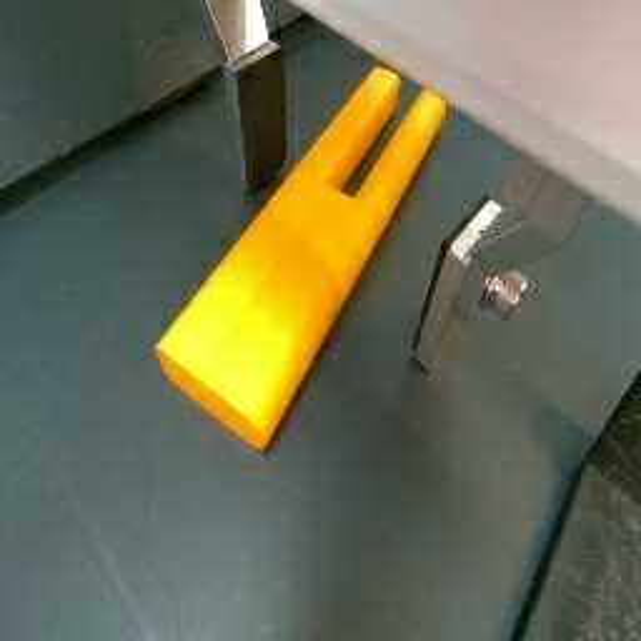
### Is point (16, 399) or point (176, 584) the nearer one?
Point (176, 584)

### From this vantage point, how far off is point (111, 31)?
17.8 centimetres

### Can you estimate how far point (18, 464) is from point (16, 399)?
1.8 centimetres

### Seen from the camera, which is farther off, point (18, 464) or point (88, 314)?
Point (88, 314)

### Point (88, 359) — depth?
13.0 centimetres

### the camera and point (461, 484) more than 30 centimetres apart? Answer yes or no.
No

